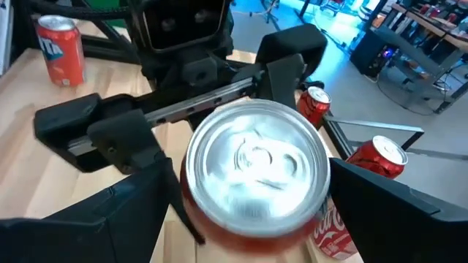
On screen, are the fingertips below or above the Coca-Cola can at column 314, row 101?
In the 2D image, the fingertips are below the Coca-Cola can at column 314, row 101.
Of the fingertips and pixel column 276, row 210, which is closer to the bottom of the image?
Pixel column 276, row 210 is closer to the bottom edge than the fingertips.
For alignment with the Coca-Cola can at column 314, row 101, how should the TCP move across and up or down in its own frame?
The gripper should go 15.9 centimeters right and 6.3 centimeters down.
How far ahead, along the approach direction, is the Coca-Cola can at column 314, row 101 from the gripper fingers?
38.6 centimeters in the pointing direction.
